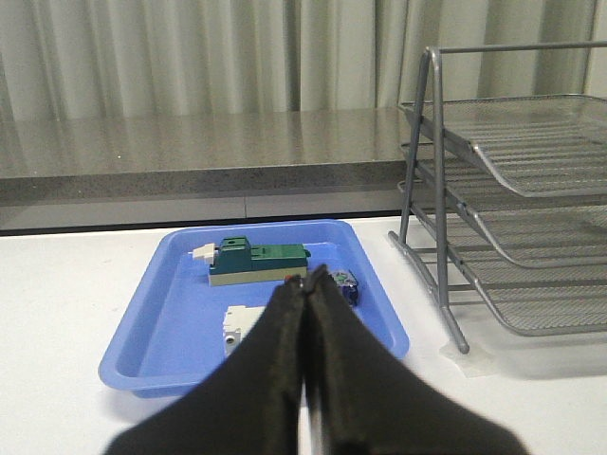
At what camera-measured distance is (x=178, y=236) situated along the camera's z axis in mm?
642

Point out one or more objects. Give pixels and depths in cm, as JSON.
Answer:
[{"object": "blue tray", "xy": [171, 313], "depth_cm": 50.9}, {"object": "green rectangular block", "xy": [256, 263], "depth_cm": 56.0}, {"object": "white cube-like block", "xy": [239, 325], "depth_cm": 41.8}]

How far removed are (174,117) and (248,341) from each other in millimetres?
1225

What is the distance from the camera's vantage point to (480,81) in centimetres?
129.4

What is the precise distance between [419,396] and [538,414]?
36.3 centimetres

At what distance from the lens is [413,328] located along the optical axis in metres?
0.47

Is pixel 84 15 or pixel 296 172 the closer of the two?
pixel 296 172

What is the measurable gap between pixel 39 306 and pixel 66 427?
0.22 m

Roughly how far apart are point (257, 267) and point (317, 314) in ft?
1.54

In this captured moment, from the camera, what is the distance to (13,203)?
726 millimetres

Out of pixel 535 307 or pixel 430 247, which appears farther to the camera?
pixel 430 247

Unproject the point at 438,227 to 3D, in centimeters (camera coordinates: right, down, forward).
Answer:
(13.5, 2.2, 46.8)

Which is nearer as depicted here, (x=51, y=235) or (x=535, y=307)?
(x=535, y=307)

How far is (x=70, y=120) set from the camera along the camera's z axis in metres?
1.22

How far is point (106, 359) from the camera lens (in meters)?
0.39

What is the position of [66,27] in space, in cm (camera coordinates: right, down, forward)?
(-59.9, -45.1, 118.5)

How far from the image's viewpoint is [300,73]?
49.66 inches

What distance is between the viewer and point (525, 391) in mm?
386
